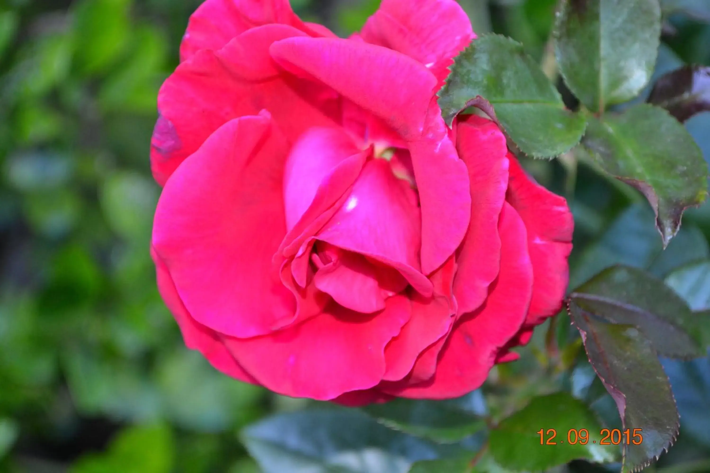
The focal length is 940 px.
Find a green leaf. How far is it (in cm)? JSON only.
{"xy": [511, 97], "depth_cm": 22.3}
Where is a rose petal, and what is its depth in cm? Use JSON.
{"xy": [402, 114], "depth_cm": 20.5}
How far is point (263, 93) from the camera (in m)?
0.23
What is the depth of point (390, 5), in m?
0.22
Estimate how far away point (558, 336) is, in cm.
27.1
